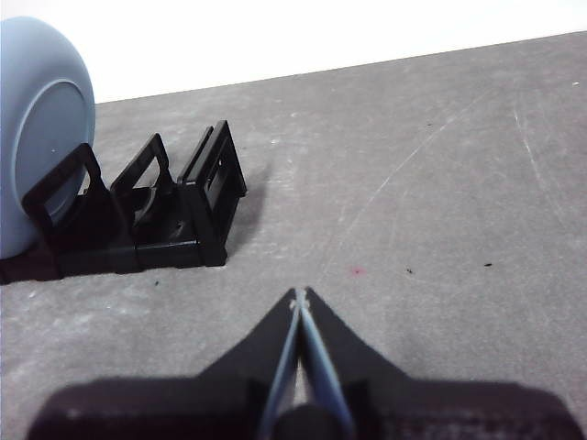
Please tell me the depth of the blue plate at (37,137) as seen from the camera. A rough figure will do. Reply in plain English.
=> About 317 millimeters.
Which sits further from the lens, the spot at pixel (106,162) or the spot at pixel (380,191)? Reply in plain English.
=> My answer is the spot at pixel (106,162).
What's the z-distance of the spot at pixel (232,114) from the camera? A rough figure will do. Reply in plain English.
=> Maybe 629 millimeters.
